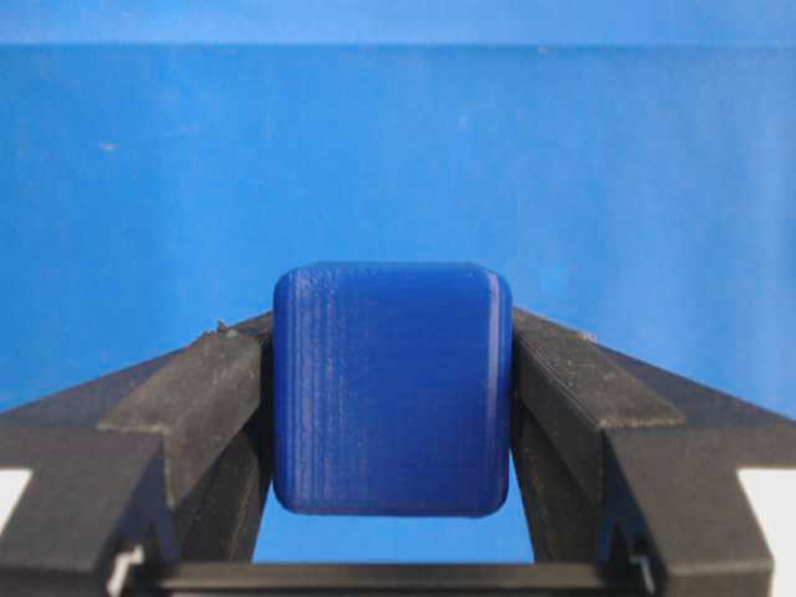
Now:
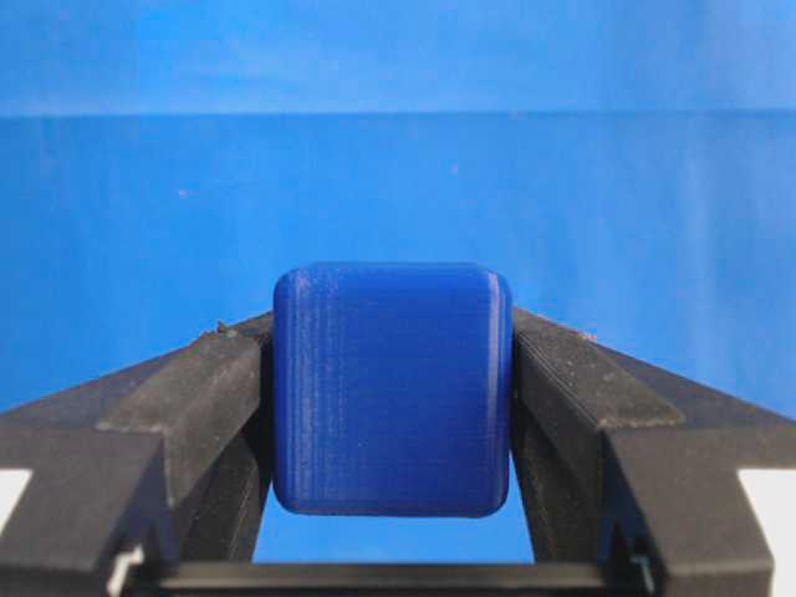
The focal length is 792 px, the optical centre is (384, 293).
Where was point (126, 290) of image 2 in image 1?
[43, 272]
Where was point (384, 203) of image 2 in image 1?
[372, 162]
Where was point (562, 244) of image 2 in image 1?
[598, 217]
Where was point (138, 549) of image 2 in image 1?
on the gripper
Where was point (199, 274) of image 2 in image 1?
[135, 252]
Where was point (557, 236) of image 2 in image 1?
[592, 207]
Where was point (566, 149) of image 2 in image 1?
[606, 94]
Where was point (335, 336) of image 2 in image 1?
moved
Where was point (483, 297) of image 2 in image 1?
moved
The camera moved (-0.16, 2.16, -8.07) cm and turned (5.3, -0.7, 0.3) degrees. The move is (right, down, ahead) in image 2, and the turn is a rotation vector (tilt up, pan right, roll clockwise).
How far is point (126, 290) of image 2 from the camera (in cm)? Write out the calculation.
Same point in image 1: (43, 272)
Lens distortion: small
With the camera's turn undone = (43, 272) rotated by (-5.3, 0.7, -0.3) degrees = (54, 347)
Parallax in x = 54 - 126 = -72 px
Pixels from centre = 54 - 384 = -330 px
Depth = (focal length * move right - pixels from centre * move ahead) / parallax = (792 * (-0.16) - (-330) * (-8.07)) / (-72) = (-126.72 - 2663.1) / (-72) = -2789.82 / (-72) = 38.7 cm
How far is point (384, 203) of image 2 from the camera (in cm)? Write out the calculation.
Same point in image 1: (372, 162)
Lens distortion: small
With the camera's turn undone = (372, 162) rotated by (-5.3, 0.7, -0.3) degrees = (381, 236)
Parallax in y = 236 - 203 = 33 px
Pixels from centre = 236 - 293 = -57 px
Depth = (focal length * move down - pixels from centre * move ahead) / parallax = (792 * 2.16 - (-57) * (-8.07)) / 33 = (1710.72 - 459.99) / 33 = 1250.73 / 33 = 37.9 cm
